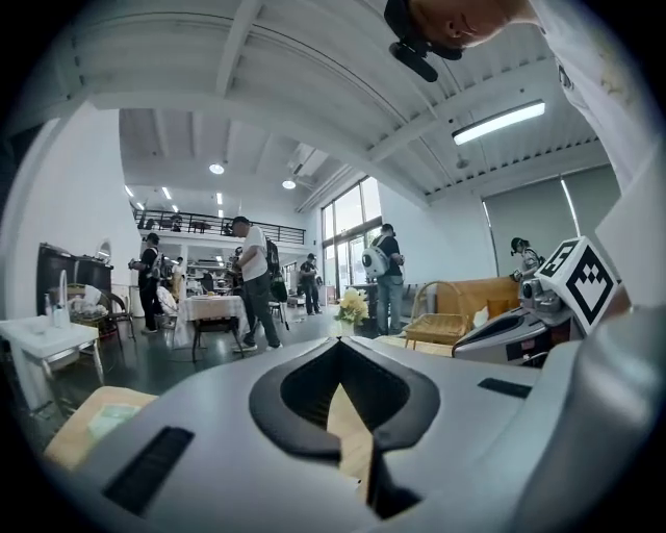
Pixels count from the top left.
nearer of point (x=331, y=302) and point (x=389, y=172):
Point (x=389, y=172)
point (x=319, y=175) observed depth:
5.66 m
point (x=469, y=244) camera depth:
2.44 m
